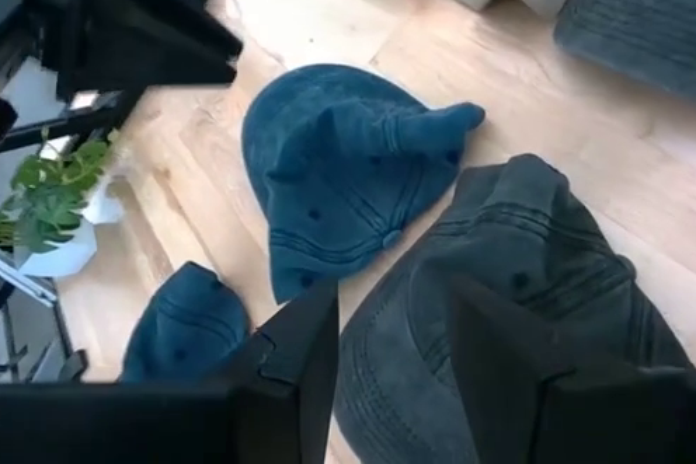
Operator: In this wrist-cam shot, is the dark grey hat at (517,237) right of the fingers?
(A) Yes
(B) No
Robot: (A)
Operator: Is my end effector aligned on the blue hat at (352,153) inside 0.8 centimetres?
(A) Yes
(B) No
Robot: (B)
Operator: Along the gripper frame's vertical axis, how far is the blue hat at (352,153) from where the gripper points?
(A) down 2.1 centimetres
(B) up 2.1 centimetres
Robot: (A)
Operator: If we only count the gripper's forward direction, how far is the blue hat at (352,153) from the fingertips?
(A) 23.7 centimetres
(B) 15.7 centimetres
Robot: (A)
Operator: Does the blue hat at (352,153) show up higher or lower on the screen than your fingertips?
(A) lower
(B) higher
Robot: (B)
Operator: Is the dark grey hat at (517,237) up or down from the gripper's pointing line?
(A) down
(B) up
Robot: (A)
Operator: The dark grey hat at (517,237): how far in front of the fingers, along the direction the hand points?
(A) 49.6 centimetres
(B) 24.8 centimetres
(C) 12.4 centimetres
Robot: (C)
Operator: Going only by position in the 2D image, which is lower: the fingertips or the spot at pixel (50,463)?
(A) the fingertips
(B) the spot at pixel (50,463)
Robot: (B)
